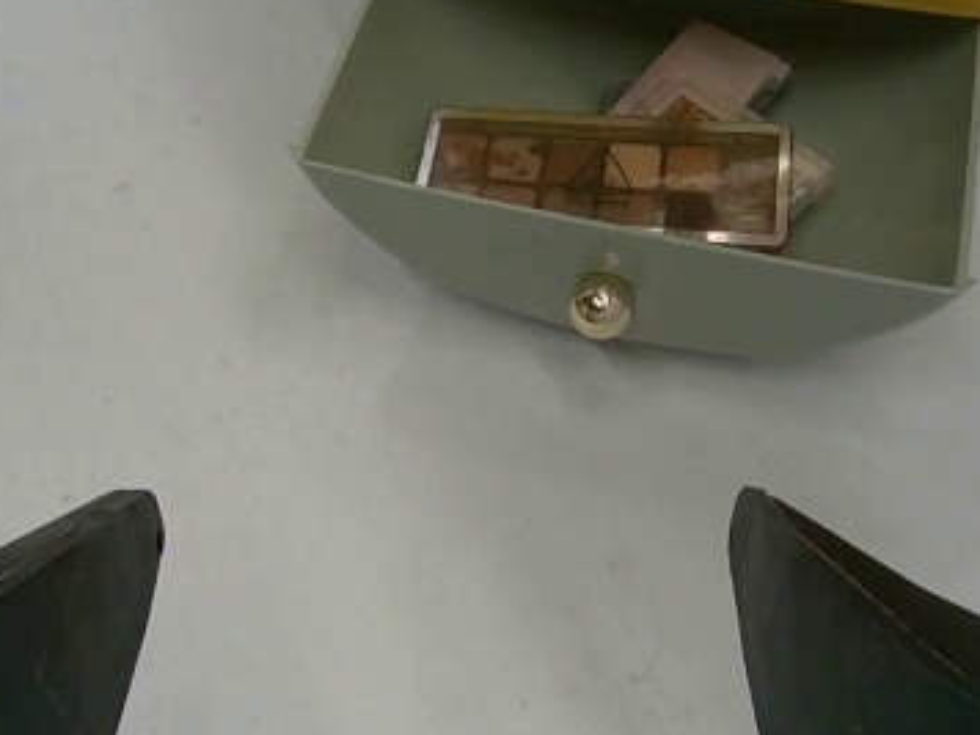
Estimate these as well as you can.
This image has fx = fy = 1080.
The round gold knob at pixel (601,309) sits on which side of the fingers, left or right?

Right, no doubt.

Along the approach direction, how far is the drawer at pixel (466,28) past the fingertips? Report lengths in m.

0.294 metres more.

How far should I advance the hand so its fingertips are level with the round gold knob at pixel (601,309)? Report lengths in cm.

That'd be 17.2 centimetres.

